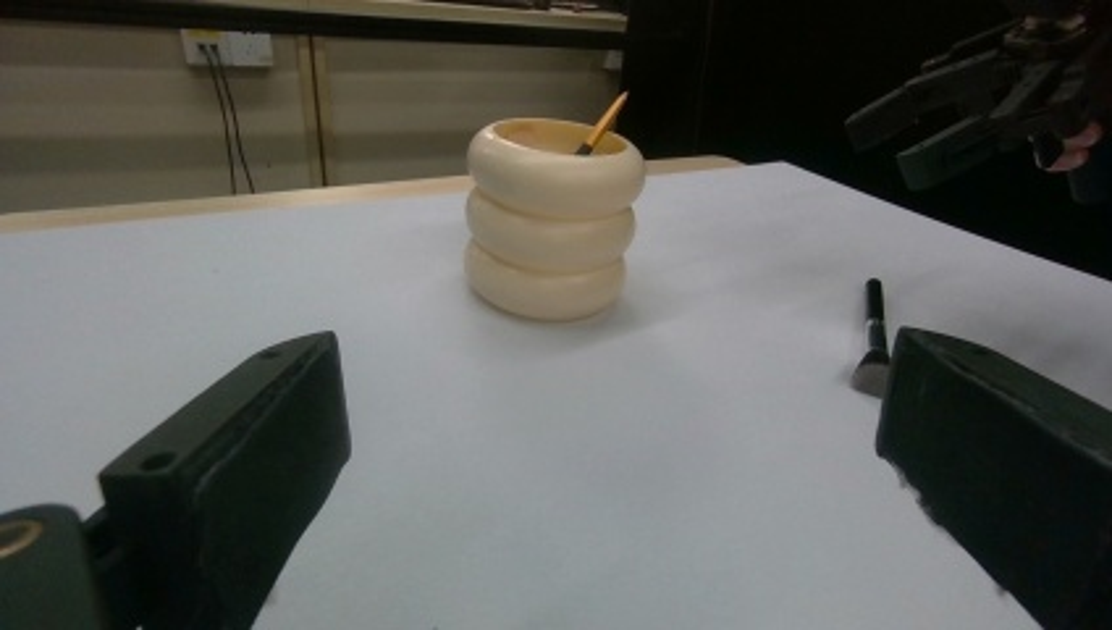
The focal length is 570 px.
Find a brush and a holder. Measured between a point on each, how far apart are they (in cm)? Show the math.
Brush: pixel (874, 339), depth ≈ 34.5 cm
Holder: pixel (552, 216), depth ≈ 30.0 cm
Gap in the image plane ≈ 20.7 cm
Depth gap = 34.5 - 30.0 = 4.5 cm
Total distance = √(gap in the image plane² + depth gap²) = √(20.7² + 4.5²) = 21.2 cm
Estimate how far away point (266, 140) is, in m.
1.367
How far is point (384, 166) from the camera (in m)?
1.594
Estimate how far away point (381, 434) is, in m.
0.245
